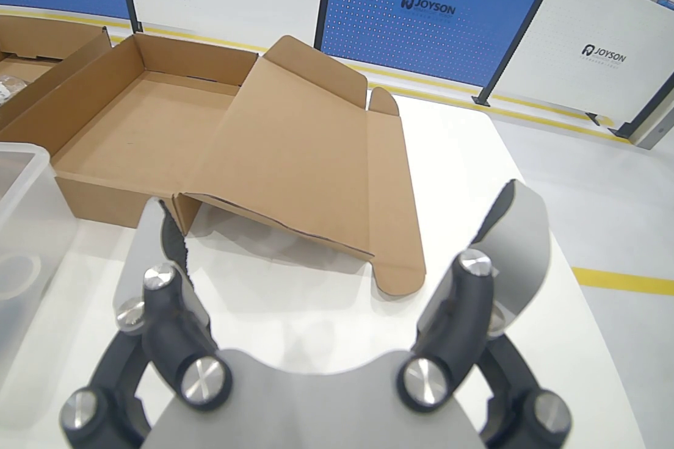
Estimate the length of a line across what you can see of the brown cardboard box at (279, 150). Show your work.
Actual span ~ 47.9 cm
Edges: (49, 93), (410, 183)
Apparent span = sqrt((410 - 49)**2 + (183 - 93)**2) = 372 px
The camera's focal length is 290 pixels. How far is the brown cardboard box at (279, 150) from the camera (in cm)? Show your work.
Distance = focal length * actual span / apparent span = 290 * 47.9 / 372 = 37.3 cm
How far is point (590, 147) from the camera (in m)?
2.129
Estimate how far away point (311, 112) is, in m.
0.434
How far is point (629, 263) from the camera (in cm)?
138.0
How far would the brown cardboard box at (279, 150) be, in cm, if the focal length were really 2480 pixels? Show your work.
Distance = focal length * actual span / apparent span = 2480 * 47.9 / 372 = 319.3 cm
